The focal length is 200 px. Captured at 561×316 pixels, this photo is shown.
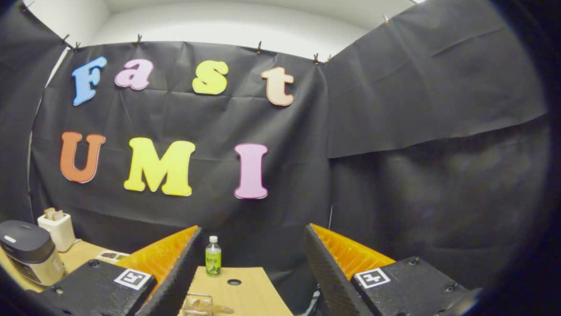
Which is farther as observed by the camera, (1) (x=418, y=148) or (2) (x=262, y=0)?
(2) (x=262, y=0)

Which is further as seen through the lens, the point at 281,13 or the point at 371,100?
the point at 281,13

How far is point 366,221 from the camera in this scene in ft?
2.692

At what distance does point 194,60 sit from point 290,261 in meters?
1.429

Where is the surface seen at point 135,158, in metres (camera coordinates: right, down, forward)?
(-0.714, 0.010, 0.809)

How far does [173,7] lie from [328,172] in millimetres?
1849

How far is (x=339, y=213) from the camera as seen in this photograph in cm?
98.5

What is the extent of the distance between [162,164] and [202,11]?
1.361 meters

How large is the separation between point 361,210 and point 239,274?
2.058 ft

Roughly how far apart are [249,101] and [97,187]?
0.986 m

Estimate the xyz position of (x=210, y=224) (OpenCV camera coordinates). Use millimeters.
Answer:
(-327, 371, 883)

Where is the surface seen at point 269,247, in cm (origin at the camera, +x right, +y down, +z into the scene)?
(-4.2, 54.3, 97.7)

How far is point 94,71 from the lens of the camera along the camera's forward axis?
2.279ft

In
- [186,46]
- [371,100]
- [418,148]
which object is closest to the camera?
[418,148]

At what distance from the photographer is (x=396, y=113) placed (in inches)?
29.09

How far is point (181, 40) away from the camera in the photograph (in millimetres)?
967

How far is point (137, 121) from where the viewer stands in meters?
0.834

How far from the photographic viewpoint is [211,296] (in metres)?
0.494

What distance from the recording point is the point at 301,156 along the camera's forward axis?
42.46 inches

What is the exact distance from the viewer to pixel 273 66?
114.3 centimetres

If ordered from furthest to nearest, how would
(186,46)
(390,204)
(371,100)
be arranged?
(186,46) > (371,100) > (390,204)

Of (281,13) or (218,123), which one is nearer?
(218,123)

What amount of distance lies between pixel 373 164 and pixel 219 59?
41.91 inches
